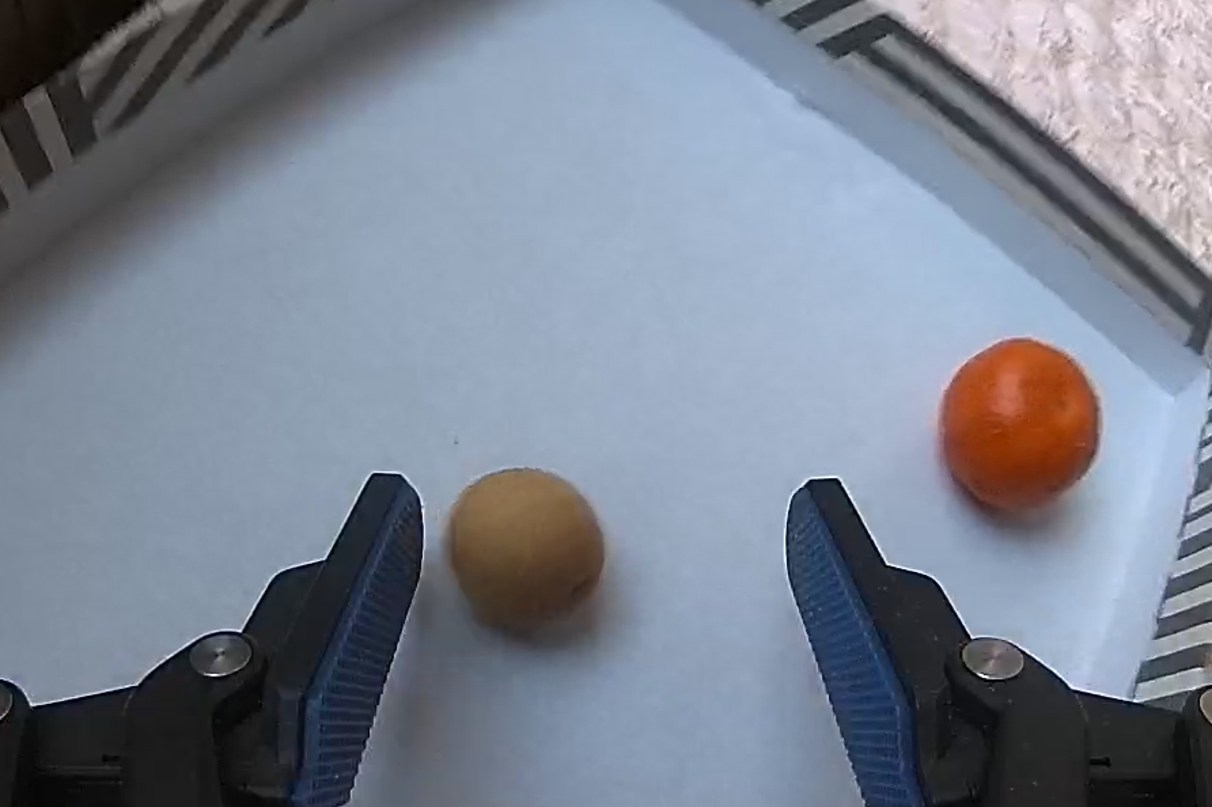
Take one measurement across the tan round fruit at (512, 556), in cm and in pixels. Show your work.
Actual span ≈ 2.4 cm
Edge pixels: (454, 581), (600, 520)
Span in pixels = √((600 − 454)² + (581 − 520)²) = 158 px
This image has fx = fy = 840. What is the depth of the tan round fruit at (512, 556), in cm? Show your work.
Distance = focal length × actual span ÷ span in pixels = 840 × 2.4 ÷ 158 = 12.8 cm
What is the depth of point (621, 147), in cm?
19.2
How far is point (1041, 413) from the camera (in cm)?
14.3
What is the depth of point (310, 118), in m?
0.18
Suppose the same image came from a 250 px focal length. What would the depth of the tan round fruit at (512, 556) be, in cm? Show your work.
Distance = focal length × actual span ÷ span in pixels = 250 × 2.4 ÷ 158 = 3.8 cm
